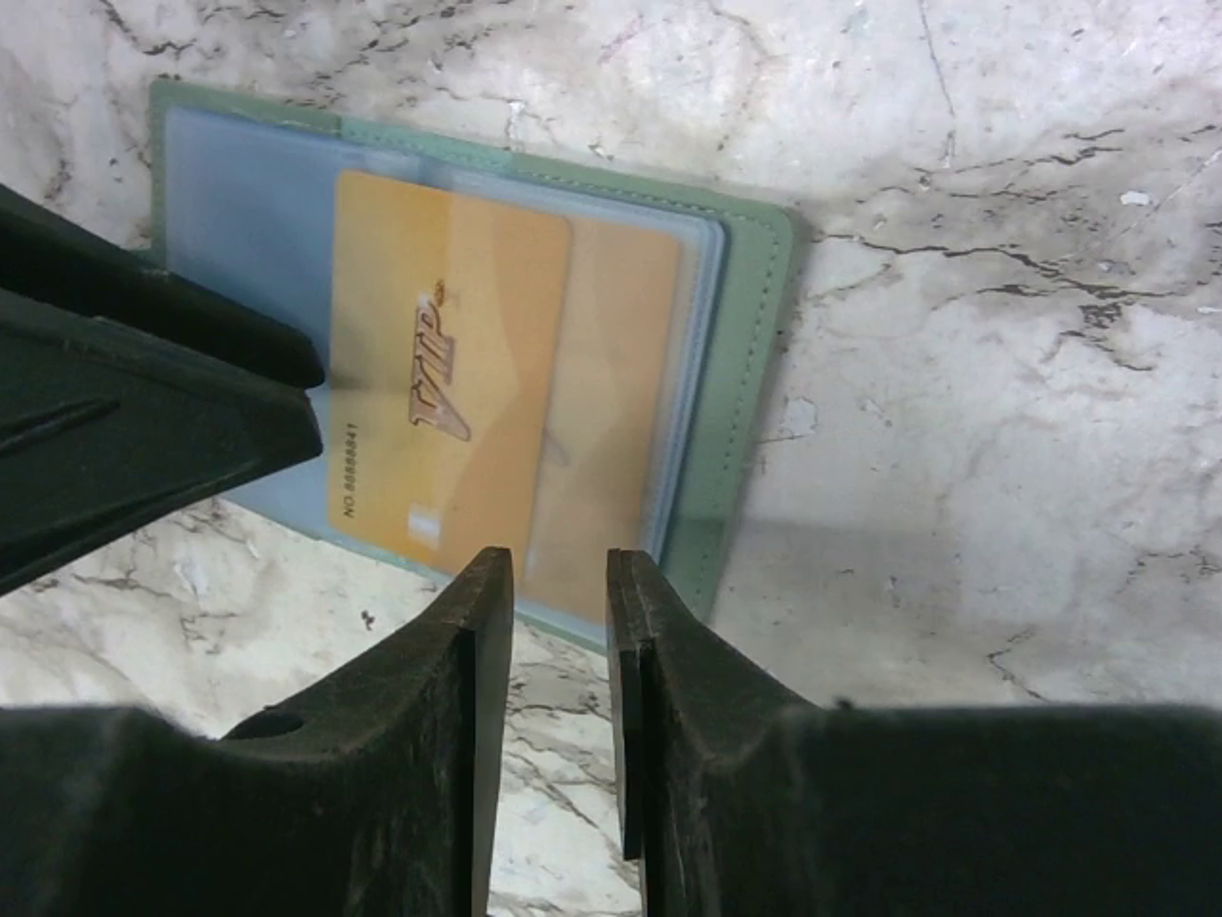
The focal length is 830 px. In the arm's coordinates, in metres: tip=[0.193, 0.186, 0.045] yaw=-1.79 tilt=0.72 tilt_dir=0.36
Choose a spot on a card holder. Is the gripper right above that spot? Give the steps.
Card holder: pixel (680, 249)
Spot straight below the gripper: (627, 513)
Error right in the image: about 0.011 m
Error up in the image: about 0.055 m
Image right, in the arm's axes = (cos(yaw), sin(yaw)) = (cos(-1.79), sin(-1.79)) = (-0.217, -0.976)
Image up, in the arm's axes = (-sin(yaw), cos(yaw)) = (0.976, -0.217)
Move = error right * image right + error up * image up = 0.011 * (-0.217, -0.976) + 0.055 * (0.976, -0.217) = (0.051, -0.023) m
Target = tip + move = (0.193, 0.186) + (0.051, -0.023) = (0.244, 0.163) m
Distance to move = sqrt(0.051^2 + (-0.023)^2) = 0.056 m
Lined up (within 0.02 m)? 0.056 >= 0.02, so no
